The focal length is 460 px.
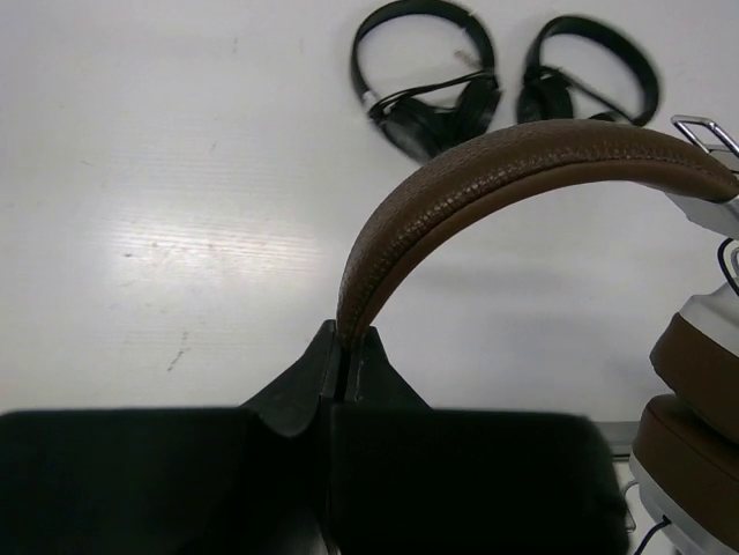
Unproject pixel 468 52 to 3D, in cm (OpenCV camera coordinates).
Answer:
(10.5, -24.4, 48.0)

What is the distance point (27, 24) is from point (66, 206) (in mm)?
169

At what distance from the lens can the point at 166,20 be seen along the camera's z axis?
433 mm

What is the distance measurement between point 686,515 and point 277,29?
1.599ft

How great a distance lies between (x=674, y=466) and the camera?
0.163 metres

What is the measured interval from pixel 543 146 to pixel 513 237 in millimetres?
395

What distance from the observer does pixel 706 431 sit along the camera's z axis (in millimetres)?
159

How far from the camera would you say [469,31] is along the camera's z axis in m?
0.472

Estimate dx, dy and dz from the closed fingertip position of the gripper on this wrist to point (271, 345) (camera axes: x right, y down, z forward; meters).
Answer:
(-0.090, 0.045, 0.296)

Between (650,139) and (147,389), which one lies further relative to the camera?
(147,389)

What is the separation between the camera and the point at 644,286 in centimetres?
51.0

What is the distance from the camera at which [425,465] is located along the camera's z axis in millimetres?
32

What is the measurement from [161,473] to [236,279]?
42.5 cm

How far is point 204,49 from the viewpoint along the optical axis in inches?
17.25

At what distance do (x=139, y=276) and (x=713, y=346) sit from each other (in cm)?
43.3

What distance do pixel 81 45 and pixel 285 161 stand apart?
0.215 metres

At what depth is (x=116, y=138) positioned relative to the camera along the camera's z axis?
0.424m

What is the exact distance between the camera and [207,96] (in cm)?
43.8

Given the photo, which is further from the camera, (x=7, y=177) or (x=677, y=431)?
(x=7, y=177)

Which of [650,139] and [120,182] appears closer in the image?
[650,139]

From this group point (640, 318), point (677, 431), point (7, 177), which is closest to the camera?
point (677, 431)

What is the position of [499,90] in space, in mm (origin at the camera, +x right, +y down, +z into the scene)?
(121, -178, 421)

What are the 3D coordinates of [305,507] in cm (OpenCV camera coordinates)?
(-0.9, 3.1, 6.2)

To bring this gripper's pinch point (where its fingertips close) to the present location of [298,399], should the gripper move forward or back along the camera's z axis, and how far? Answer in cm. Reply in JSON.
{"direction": "back", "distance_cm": 6.6}

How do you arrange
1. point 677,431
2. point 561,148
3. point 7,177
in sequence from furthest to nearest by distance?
point 7,177, point 677,431, point 561,148

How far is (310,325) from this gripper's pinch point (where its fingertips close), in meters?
0.308

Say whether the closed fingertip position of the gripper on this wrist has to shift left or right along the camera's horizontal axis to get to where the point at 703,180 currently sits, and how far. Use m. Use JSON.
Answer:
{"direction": "right", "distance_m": 0.090}
